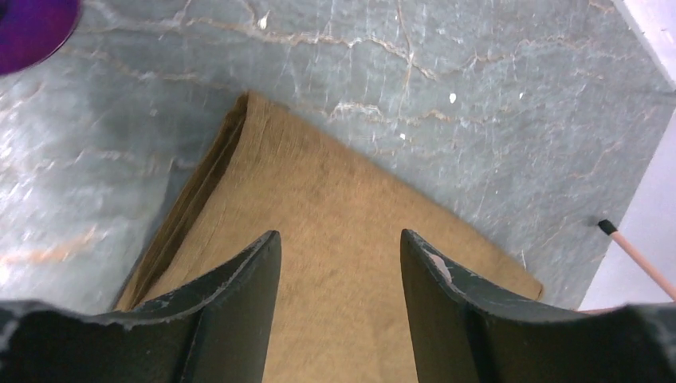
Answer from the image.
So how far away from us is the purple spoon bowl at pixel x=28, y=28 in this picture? 11.5 centimeters.
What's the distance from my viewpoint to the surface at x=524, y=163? 36.6 centimeters.
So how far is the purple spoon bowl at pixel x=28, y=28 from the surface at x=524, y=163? 39.1 centimeters.
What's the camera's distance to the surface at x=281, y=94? 18.5 centimeters.
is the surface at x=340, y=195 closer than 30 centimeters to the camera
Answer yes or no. Yes.
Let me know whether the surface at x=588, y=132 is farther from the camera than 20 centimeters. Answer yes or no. Yes.
